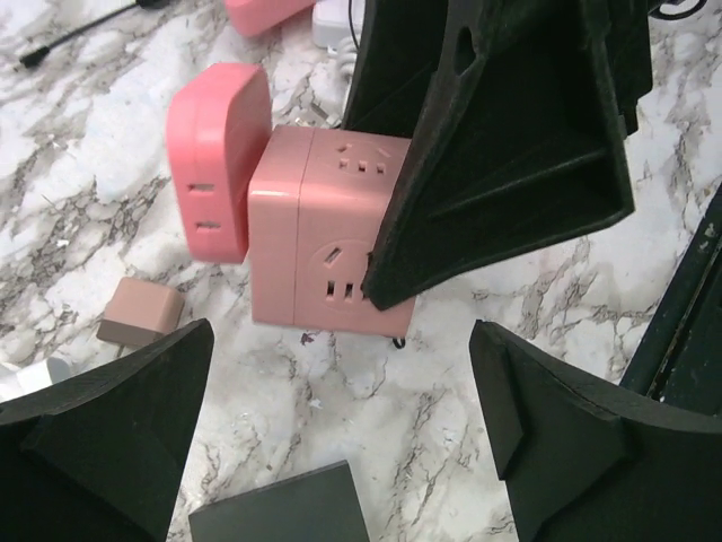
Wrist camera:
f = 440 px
In this image, the plug at pixel column 320, row 244 is behind the spot at pixel column 517, row 43 by roughly 3.9 centimeters.
The image puts the spot at pixel column 220, row 436 at a depth of 29.7 centimeters.
From the viewpoint, the small tan adapter at pixel column 140, row 314 is farther than the spot at pixel column 207, row 211 by approximately 15.8 centimeters.
From where the picture was taken, the spot at pixel column 478, row 286 is about 34.7 centimeters away.
Of the two, the spot at pixel column 291, row 27 and the spot at pixel column 436, row 114, the one nearest the camera is the spot at pixel column 436, row 114.
The distance between the lens and the spot at pixel column 345, row 41 is 37.2 centimeters.
